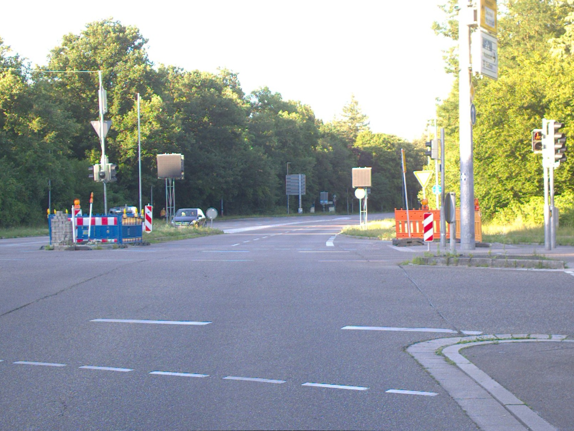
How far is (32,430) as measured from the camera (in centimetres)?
787

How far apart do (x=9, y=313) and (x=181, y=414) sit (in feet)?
25.2

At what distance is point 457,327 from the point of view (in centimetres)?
1327

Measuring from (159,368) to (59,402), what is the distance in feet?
5.56

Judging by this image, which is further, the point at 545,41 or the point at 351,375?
the point at 545,41

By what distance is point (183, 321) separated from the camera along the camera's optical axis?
1431 cm

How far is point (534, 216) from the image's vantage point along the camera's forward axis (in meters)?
57.2

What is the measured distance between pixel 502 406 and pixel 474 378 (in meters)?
1.15

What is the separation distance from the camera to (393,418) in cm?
830

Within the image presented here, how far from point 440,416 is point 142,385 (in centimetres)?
254

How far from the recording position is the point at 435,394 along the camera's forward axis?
9218mm

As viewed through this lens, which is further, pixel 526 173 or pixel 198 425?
pixel 526 173

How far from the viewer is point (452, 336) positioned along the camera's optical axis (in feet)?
41.5

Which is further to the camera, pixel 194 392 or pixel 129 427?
pixel 194 392

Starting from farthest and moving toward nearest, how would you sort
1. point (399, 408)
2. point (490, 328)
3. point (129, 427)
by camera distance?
point (490, 328)
point (399, 408)
point (129, 427)

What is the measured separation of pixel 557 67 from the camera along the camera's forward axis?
6323 centimetres

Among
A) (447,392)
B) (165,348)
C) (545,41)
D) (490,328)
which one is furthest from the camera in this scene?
(545,41)

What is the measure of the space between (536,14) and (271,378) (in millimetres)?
69605

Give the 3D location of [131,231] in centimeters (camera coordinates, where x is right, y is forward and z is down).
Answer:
(-542, 4292, 54)

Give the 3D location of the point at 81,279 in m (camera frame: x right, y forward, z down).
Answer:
(-3.59, 21.46, 1.10)

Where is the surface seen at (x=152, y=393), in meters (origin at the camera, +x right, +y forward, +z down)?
(-1.01, 9.27, 1.33)

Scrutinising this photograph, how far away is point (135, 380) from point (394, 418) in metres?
2.54

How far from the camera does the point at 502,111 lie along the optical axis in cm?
6085
